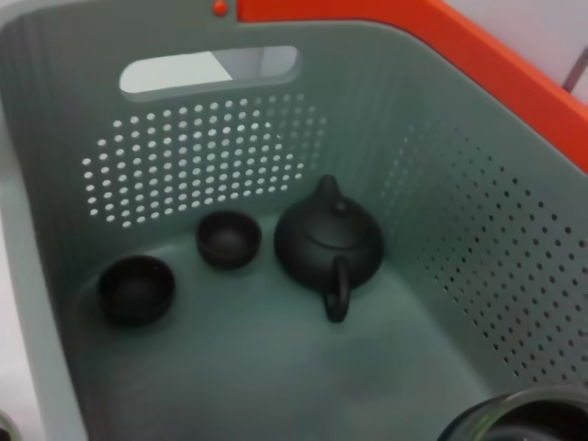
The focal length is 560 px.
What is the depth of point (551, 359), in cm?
33.9
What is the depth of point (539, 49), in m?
0.36
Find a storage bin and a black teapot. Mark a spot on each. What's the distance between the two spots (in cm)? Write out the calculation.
Storage bin: pixel (470, 316), depth ≈ 39.1 cm
Black teapot: pixel (327, 239), depth ≈ 40.9 cm
Gap in the image plane ≈ 11.3 cm
Depth gap = 40.9 - 39.1 = 1.8 cm
Straight-line distance = sqrt(gap in the image plane^2 + depth gap^2) = sqrt(11.3^2 + 1.8^2) = 11.4 cm
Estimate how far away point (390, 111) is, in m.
0.41
